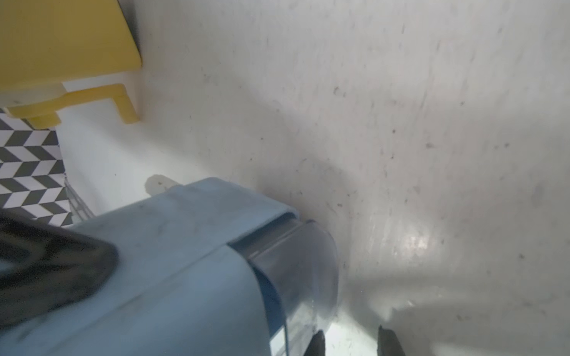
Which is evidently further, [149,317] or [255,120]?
[255,120]

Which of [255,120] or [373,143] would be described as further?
[255,120]

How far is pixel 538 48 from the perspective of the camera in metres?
0.05

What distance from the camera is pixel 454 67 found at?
0.200 ft

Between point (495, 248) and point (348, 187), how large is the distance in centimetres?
4.7

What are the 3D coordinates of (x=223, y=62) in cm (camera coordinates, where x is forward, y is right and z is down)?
(13.0, -2.7, -5.0)

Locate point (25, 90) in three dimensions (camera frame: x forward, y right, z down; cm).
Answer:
(17.5, -14.1, -4.5)

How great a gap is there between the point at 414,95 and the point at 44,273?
0.10 m

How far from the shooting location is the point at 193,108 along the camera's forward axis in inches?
6.22

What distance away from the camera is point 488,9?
5.4 cm

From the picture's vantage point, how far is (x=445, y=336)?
0.07 meters

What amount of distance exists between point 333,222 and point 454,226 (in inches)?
1.69

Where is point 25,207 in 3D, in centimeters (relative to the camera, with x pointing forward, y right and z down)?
(59.3, -48.8, 5.5)

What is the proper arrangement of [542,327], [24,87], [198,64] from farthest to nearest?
[24,87]
[198,64]
[542,327]

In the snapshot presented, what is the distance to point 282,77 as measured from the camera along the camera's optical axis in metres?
0.10

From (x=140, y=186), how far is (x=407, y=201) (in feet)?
0.76

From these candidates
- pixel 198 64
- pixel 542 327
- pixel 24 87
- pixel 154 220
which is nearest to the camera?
pixel 542 327

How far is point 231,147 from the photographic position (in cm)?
13.7

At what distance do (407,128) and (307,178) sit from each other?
43 mm

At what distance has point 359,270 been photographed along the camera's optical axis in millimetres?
93

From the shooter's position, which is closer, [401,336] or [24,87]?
[401,336]

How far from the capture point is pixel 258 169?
124mm
